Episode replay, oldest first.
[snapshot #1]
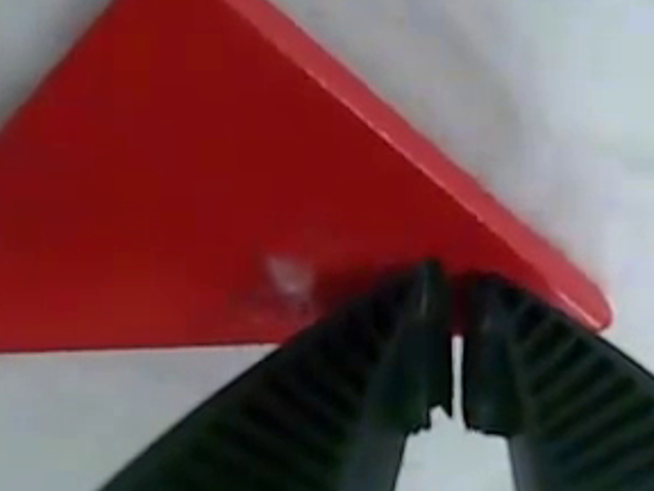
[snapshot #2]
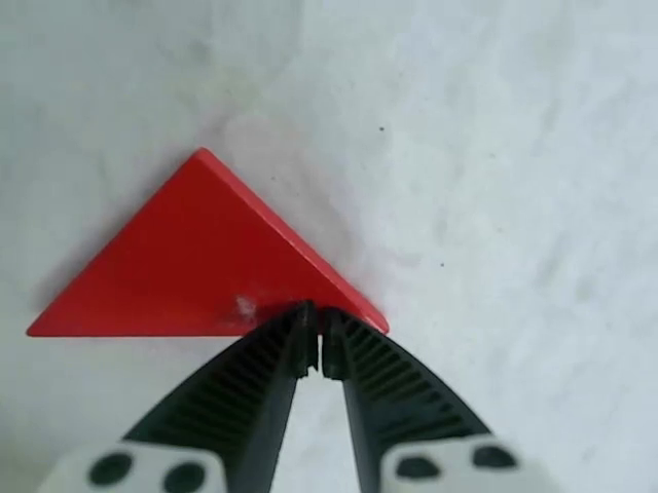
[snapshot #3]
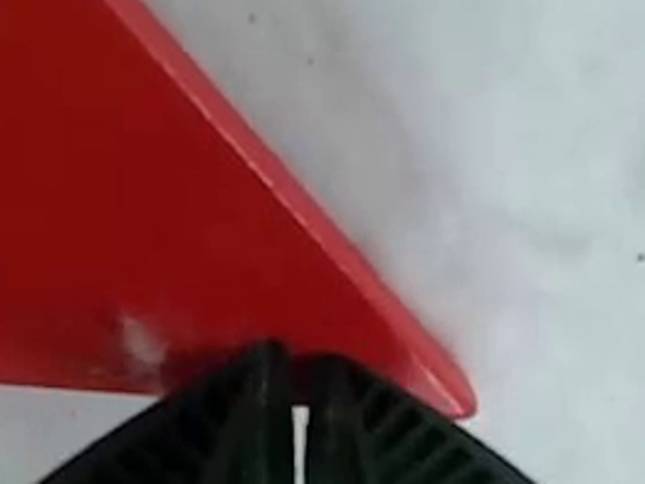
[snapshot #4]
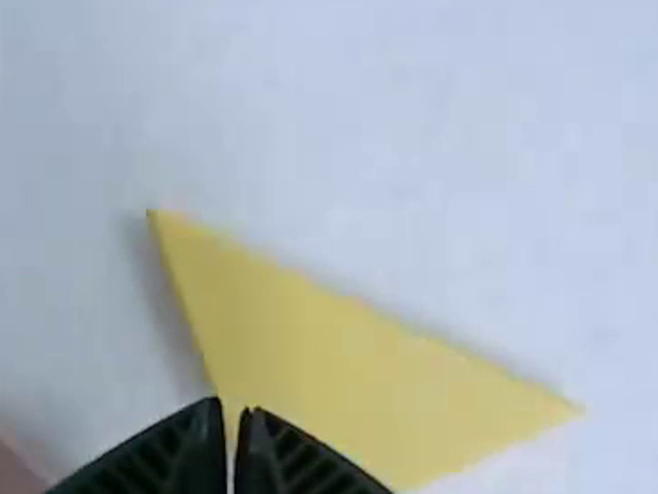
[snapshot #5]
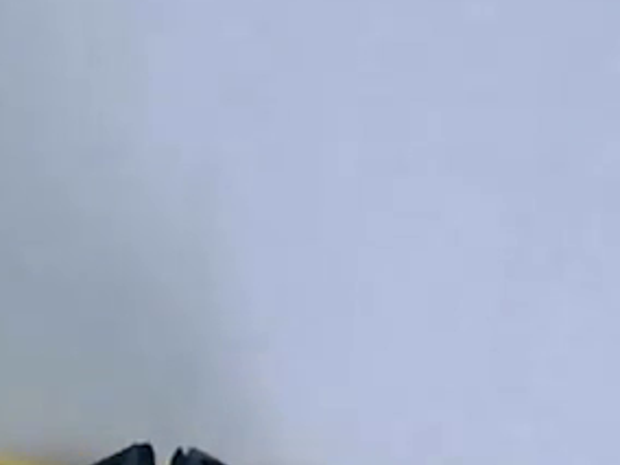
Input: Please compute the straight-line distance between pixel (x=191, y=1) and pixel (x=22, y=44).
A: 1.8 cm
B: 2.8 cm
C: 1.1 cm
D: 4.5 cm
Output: B: 2.8 cm
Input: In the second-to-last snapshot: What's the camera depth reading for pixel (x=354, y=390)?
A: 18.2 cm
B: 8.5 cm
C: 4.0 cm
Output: A: 18.2 cm
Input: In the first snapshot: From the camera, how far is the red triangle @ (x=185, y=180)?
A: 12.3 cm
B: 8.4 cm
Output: A: 12.3 cm
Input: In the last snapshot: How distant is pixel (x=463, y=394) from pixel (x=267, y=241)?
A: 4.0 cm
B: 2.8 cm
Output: A: 4.0 cm
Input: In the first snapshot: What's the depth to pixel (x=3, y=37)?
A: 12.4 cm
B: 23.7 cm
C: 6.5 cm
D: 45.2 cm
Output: A: 12.4 cm
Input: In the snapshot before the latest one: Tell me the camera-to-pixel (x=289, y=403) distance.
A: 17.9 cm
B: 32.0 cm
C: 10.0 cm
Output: A: 17.9 cm
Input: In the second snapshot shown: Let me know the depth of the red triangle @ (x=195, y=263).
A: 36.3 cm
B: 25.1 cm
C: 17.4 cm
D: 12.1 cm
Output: D: 12.1 cm
